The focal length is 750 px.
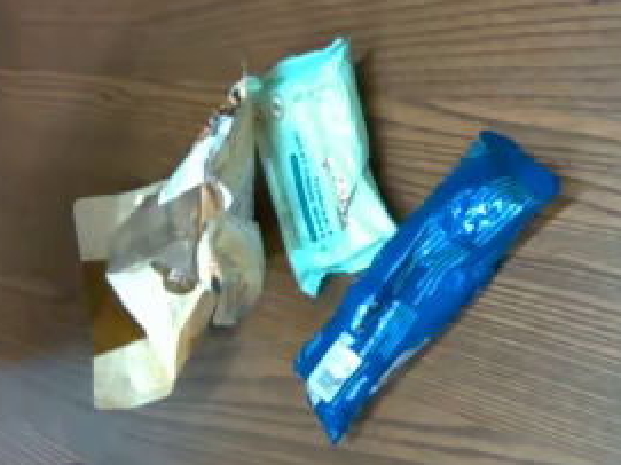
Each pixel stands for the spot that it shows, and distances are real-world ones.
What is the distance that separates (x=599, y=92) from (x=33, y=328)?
488 mm

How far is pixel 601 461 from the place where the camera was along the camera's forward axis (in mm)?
331

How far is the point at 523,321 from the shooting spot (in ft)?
1.174

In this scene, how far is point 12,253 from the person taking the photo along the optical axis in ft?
2.163

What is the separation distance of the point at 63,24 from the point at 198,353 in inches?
11.19

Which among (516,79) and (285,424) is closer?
(516,79)

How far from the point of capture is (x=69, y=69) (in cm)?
61.0

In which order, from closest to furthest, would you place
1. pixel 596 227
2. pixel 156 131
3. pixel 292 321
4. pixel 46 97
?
pixel 596 227 < pixel 292 321 < pixel 156 131 < pixel 46 97

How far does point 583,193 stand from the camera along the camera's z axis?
1.108 feet

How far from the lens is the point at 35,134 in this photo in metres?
0.640

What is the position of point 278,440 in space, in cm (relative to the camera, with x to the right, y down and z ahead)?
(-1.7, 12.8, 46.6)

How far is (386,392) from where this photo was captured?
41.3 centimetres

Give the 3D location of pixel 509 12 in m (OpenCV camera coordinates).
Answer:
(0.101, -0.111, 0.364)

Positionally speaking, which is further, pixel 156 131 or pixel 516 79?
pixel 156 131

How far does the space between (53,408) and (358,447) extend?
11.73 inches

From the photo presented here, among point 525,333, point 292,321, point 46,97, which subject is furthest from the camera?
point 46,97

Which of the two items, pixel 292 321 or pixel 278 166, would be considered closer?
pixel 278 166

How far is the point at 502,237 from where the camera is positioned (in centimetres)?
33.7

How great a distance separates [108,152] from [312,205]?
0.731 ft

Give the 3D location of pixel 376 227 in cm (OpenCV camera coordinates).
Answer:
(3.7, -0.2, 39.5)

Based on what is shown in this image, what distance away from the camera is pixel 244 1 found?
19.24 inches

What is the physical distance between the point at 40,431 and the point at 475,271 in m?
0.430

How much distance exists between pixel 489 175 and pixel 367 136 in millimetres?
84
